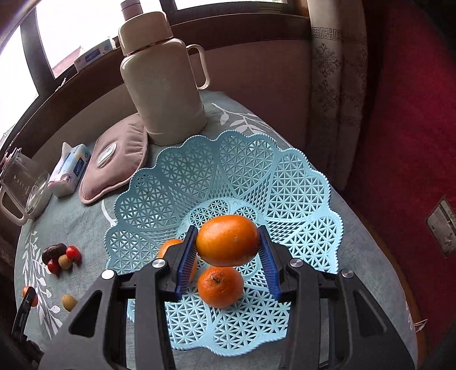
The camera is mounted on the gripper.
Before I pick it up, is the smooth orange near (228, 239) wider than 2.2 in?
No
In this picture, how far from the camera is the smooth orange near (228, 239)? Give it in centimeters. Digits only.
9.8
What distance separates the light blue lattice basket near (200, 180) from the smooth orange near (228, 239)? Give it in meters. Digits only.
0.128
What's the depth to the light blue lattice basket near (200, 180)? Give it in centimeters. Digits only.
21.5
